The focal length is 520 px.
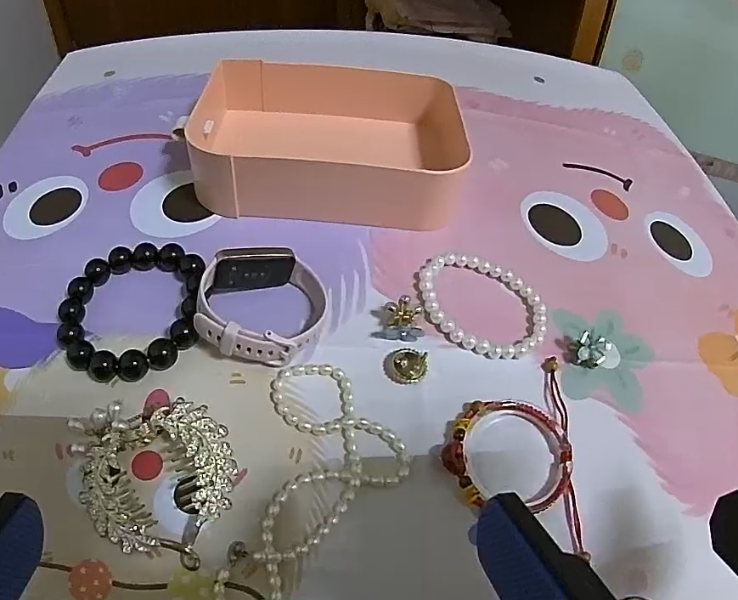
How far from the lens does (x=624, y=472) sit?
0.240 metres

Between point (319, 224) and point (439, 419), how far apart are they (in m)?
0.142

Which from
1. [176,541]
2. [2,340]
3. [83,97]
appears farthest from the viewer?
[83,97]

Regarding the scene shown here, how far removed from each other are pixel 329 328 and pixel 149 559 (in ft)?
0.475

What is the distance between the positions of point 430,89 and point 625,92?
1.042 ft

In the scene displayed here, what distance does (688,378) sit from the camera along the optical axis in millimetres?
284

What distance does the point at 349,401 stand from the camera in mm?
244

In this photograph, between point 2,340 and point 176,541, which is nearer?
point 176,541

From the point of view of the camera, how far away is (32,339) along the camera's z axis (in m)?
0.244

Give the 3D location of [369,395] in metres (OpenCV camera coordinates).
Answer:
(0.001, 0.046, 0.250)

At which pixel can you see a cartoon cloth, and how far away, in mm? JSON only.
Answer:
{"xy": [683, 302], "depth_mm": 325}

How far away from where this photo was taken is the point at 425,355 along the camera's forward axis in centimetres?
26.5

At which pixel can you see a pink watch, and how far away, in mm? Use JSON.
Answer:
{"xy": [262, 305], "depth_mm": 275}

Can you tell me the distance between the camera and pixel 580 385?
0.885 feet

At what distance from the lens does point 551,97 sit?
48.3 cm

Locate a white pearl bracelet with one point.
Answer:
(481, 305)

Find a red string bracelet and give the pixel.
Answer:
[509, 455]

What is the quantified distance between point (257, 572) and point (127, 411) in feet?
0.328

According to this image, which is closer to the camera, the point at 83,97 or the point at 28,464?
the point at 28,464

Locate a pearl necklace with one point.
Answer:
(352,471)

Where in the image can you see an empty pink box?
(331, 149)

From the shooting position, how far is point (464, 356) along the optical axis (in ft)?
0.890

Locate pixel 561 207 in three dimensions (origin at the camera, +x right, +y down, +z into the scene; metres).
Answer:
(0.144, -0.069, 0.366)
